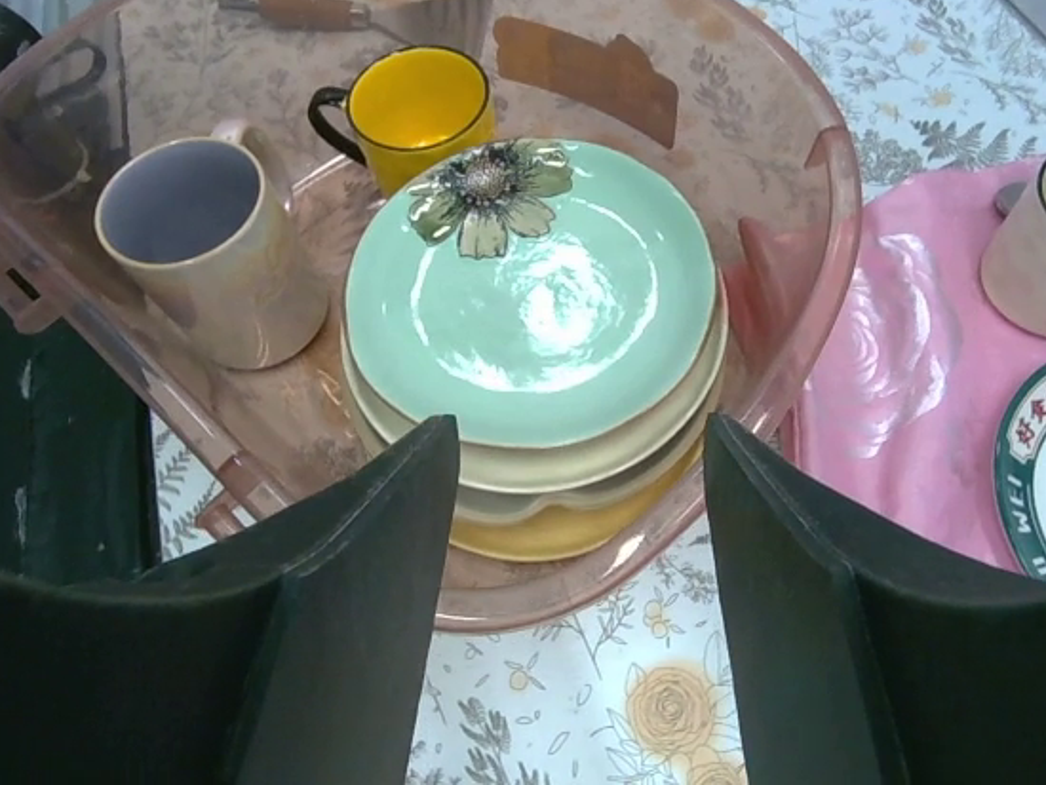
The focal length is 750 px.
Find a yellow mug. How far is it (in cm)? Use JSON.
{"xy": [419, 105], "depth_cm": 47.0}
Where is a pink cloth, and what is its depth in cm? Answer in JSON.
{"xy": [921, 367], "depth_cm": 42.9}
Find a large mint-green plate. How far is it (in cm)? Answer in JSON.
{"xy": [533, 286], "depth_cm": 40.9}
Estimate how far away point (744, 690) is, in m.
0.110
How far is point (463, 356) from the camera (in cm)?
38.4
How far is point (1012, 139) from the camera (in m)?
0.541
